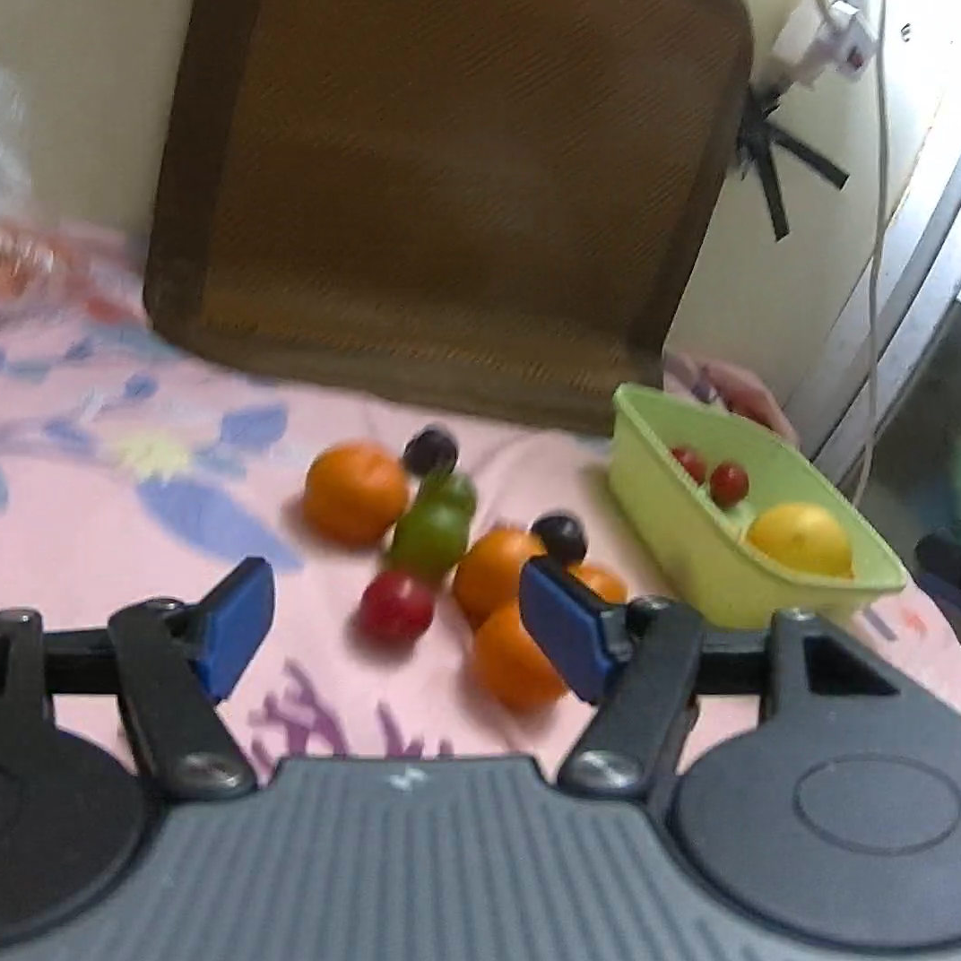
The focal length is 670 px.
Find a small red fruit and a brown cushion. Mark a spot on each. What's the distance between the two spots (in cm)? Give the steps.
Small red fruit: pixel (396, 605), depth ≈ 21.8 cm
Brown cushion: pixel (443, 132), depth ≈ 38.2 cm
Offset across the image ≈ 23.9 cm
Depth offset = 38.2 − 21.8 = 16.4 cm
Straight-line distance = √(offset across the image² + depth offset²) = √(23.9² + 16.4²) = 29.0 cm
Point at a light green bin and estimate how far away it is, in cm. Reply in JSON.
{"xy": [678, 509], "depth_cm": 30.9}
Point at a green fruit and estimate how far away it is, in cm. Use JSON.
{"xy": [429, 539], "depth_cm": 25.1}
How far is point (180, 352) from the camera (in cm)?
34.9
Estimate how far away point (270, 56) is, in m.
0.334
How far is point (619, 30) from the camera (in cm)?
36.5
